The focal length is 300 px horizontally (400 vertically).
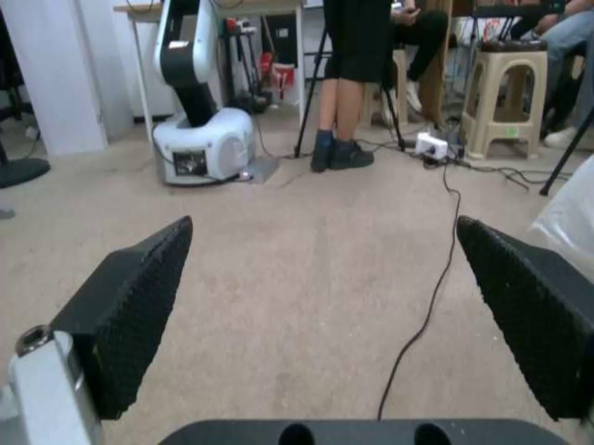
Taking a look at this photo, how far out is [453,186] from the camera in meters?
1.454

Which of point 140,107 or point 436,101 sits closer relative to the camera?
point 436,101

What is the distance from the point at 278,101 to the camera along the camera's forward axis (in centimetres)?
304.4

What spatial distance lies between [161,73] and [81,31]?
113.7cm

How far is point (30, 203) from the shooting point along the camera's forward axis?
5.278 feet

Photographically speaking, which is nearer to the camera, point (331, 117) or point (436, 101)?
point (331, 117)

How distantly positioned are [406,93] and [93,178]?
2.249 meters

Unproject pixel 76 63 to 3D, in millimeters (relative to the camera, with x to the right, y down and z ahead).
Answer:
(-1566, -840, 2100)

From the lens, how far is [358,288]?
0.947 meters

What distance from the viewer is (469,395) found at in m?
0.656

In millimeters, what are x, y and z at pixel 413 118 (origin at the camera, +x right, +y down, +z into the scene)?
(926, -638, 2445)

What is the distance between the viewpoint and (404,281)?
3.146 ft

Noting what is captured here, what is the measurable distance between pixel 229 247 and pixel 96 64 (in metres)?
2.064

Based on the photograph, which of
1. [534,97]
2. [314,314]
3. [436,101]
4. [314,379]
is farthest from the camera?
[436,101]

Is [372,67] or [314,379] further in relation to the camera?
[372,67]

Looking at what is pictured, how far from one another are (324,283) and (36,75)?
2.346 m

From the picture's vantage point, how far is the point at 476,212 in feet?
4.105

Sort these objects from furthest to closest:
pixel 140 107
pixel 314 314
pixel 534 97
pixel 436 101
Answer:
1. pixel 140 107
2. pixel 436 101
3. pixel 534 97
4. pixel 314 314

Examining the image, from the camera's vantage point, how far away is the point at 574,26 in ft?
5.617

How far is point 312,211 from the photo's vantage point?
1342 mm

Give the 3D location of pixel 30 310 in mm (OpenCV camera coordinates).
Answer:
(-851, 208, 948)

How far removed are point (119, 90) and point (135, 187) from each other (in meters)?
1.422

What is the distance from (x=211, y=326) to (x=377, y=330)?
1.513 ft
